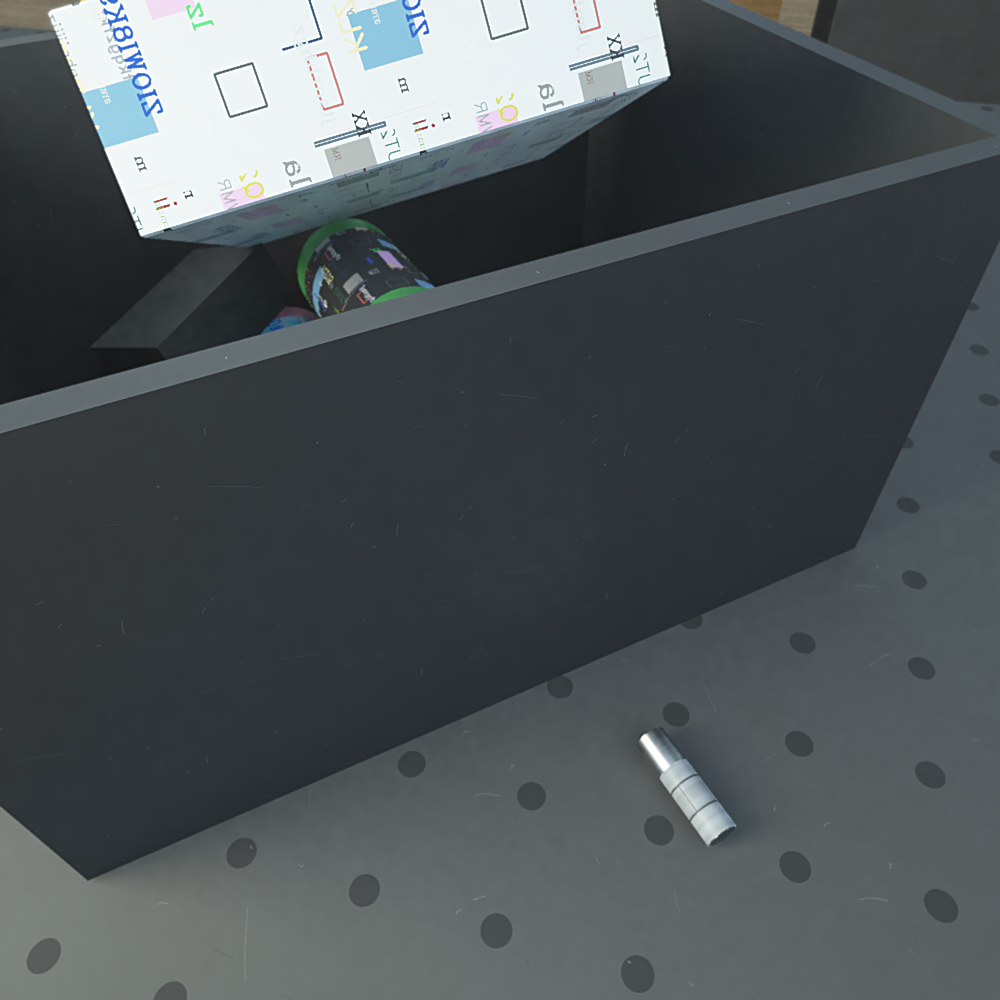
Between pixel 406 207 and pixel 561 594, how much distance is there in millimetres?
294

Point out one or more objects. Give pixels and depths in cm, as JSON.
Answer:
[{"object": "block", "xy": [198, 308], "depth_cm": 39.6}, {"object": "battery", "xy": [686, 787], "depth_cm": 33.5}]

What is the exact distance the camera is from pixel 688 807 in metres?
0.33

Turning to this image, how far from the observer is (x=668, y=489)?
321 millimetres

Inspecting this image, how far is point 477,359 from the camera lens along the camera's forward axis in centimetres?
23.2

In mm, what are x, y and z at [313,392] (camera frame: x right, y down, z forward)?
(-50, -29, 215)

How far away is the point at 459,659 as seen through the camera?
33.8 cm

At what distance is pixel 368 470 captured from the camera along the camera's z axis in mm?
243

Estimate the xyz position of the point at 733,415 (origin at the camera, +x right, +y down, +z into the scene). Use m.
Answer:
(0.089, -0.032, 0.306)

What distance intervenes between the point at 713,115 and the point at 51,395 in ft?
1.16

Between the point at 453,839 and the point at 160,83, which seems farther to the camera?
the point at 453,839

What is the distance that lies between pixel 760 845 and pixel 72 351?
453 mm

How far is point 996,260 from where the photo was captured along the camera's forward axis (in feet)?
2.08

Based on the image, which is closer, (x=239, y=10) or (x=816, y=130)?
(x=239, y=10)

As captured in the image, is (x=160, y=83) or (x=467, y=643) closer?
(x=160, y=83)

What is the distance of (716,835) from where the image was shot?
0.32 m

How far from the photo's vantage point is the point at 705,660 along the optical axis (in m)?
0.39

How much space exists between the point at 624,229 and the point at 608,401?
0.981 ft
